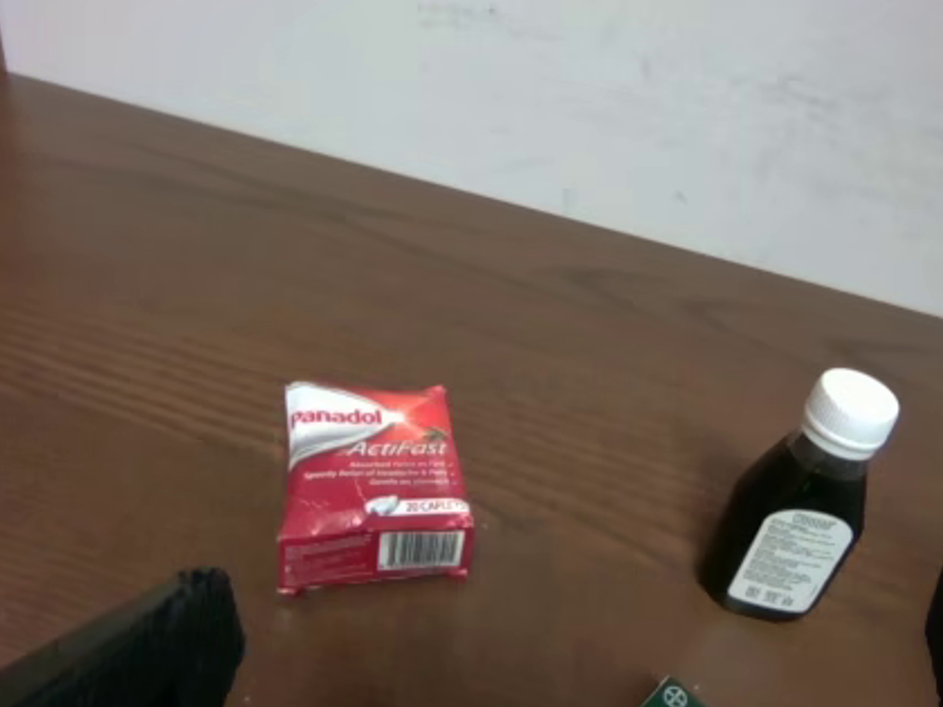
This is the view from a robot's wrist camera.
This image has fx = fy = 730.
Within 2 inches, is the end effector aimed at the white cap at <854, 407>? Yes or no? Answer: No
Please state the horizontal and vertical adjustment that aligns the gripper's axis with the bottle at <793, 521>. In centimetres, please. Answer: 8.6 centimetres to the right, then 11.1 centimetres down
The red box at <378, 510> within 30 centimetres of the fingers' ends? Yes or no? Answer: Yes
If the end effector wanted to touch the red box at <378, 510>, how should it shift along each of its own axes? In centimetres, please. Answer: 6.9 centimetres to the left, then 10.1 centimetres down, then 14.2 centimetres forward
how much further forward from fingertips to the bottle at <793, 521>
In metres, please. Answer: About 0.148 metres
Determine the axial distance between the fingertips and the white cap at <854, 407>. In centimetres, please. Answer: About 14.9 centimetres
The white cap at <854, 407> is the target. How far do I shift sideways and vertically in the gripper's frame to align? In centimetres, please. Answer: 10.1 centimetres to the right, then 6.1 centimetres down
